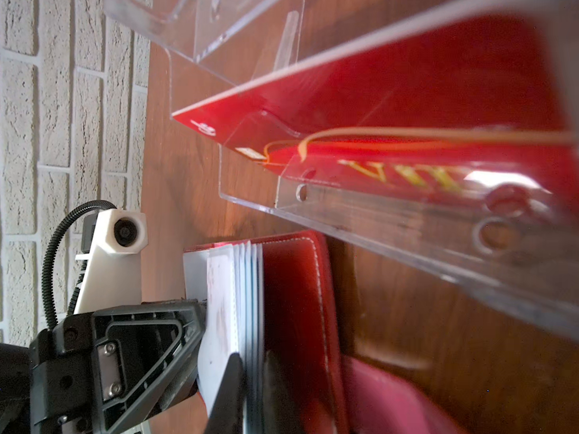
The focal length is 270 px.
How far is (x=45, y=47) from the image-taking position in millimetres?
372

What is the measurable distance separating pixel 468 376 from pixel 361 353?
30 millimetres

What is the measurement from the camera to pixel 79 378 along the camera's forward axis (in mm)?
134

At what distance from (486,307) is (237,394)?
0.064m

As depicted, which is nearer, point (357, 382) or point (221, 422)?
point (221, 422)

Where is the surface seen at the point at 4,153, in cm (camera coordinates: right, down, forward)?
(-44.9, -9.5, 36.0)

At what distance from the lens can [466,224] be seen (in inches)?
2.75

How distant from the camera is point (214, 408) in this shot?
0.218 feet

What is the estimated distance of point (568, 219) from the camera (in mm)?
57

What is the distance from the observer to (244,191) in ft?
0.503

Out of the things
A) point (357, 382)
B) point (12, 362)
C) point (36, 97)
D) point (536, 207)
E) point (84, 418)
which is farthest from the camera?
point (36, 97)

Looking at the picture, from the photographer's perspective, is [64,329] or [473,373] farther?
[64,329]

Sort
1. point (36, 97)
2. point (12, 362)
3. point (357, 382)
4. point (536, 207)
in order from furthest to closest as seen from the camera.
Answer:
point (36, 97) > point (12, 362) > point (357, 382) > point (536, 207)

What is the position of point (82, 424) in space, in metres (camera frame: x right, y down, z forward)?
(-0.113, 0.107, 0.131)

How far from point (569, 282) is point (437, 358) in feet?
0.104

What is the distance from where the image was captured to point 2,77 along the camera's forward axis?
0.345m

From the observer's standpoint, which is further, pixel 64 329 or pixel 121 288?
pixel 121 288

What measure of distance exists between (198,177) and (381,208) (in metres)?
0.166

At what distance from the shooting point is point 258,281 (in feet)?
0.300

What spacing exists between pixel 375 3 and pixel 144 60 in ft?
1.735

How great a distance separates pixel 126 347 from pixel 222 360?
0.256 ft

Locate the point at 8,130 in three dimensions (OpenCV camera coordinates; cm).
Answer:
(-44.1, -12.8, 35.9)

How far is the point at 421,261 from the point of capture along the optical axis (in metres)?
0.078
